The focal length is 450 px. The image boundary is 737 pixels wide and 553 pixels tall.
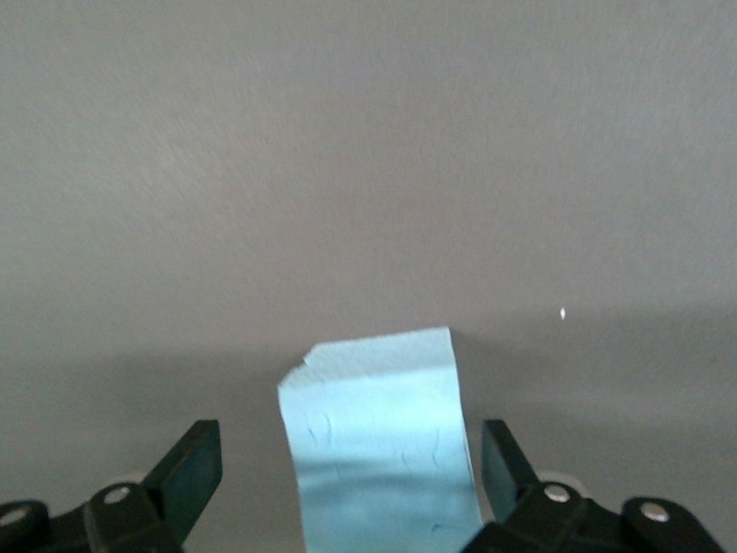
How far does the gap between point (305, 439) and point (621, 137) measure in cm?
17.0

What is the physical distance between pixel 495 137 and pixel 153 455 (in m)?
0.22

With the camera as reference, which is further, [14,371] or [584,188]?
[14,371]

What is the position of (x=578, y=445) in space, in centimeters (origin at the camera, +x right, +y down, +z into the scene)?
(9.1, 7.4, 19.5)

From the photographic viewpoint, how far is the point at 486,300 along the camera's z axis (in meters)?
0.19

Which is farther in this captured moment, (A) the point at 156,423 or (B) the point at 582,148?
(A) the point at 156,423

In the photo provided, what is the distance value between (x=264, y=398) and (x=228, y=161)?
10.8 centimetres

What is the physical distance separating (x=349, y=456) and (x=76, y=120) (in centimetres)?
19.0

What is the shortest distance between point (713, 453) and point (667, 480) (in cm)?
2.2

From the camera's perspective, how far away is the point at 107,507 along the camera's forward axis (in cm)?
10.1

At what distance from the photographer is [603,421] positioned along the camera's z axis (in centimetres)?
19.3

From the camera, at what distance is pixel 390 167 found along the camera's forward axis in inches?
7.48

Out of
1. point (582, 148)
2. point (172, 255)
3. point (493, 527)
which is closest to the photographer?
point (493, 527)

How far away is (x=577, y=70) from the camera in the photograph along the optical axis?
0.587 feet

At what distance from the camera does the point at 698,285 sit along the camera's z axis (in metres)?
0.18

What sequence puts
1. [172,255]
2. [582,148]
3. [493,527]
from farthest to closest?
[172,255] > [582,148] > [493,527]

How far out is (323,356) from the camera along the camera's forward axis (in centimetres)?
18.9

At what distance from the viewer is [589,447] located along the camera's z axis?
19.4 cm

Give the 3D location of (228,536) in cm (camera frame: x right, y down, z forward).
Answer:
(-7.0, 12.6, 21.5)

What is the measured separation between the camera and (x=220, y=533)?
0.22 metres

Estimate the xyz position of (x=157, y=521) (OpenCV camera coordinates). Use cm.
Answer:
(-4.4, 5.0, 9.2)

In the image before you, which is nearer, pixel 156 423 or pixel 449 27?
pixel 449 27

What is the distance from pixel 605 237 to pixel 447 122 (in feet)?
0.27
